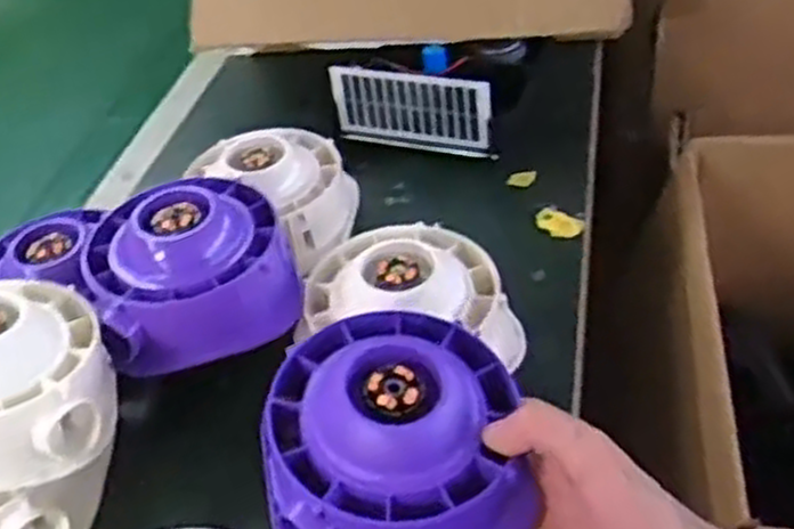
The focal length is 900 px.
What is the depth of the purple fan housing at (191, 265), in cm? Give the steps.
Edge pixels: (84, 293), (287, 234)
True span ≈ 13.9 cm
Span in the image = √((287 - 84)² + (293 - 234)²) = 211 px
Distance = focal length × true span / span in the image = 900 × 13.9 / 211 = 59.3 cm
